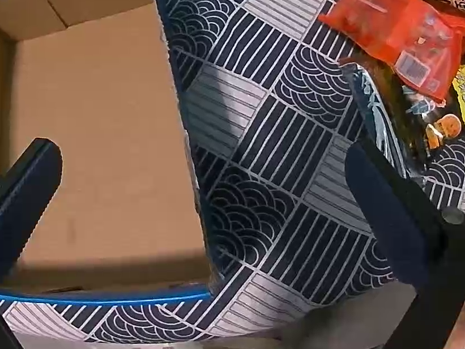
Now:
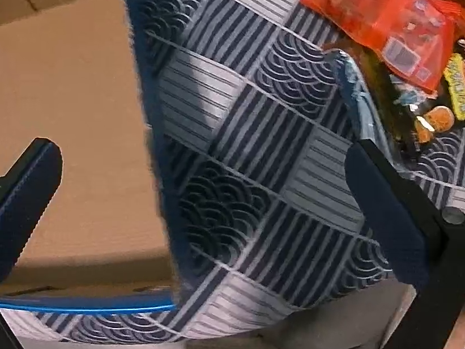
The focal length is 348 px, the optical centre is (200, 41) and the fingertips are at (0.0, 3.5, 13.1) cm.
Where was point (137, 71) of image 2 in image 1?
[174, 83]
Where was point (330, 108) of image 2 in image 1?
[347, 117]
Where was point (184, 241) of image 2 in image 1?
[213, 243]
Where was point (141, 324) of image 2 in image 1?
[167, 322]
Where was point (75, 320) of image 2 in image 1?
[106, 316]
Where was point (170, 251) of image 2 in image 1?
[205, 249]
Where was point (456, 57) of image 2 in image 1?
[464, 68]
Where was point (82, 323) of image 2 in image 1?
[110, 322]
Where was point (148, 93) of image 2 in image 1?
[181, 104]
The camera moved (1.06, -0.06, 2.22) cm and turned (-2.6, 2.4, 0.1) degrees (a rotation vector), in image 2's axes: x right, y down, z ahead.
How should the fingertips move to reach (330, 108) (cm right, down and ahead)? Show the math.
Match in image 1: (347, 117)
Lens distortion: too large to triangulate
Depth: about 28.8 cm
Right of the camera: about 11.4 cm
Down from the camera: about 5.9 cm
From the fingertips = (right, down, depth) - fingertips = (11.4, 5.9, 28.8) - (0.0, 3.5, 13.1) = (11.4, 2.4, 15.7) cm
Would the fingertips close on that exact spot? no
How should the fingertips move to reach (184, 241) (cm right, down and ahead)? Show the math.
Match in image 1: (213, 243)
Lens distortion: noticeable, but triangulation still works here
Without the rotation = (213, 243) rotated by (2.6, -2.4, -0.1) degrees = (199, 222)
Disparity in y = 222 - 241 = -19 px
Pixels from centre = 222 - 41 = 181 px
Depth = (focal length * move down - pixels from centre * move ahead) / disparity = (348 * (-0.06) - 181 * 2.22) / (-19) = (-20.88 - 401.82) / (-19) = -422.7 / (-19) = 22.2 cm
Right of the camera: about -1.2 cm
Down from the camera: about 14.5 cm
From the fingertips = (right, down, depth) - fingertips = (-1.2, 14.5, 22.2) - (0.0, 3.5, 13.1) = (-1.2, 11.0, 9.1) cm
Would the fingertips close on that exact spot? no
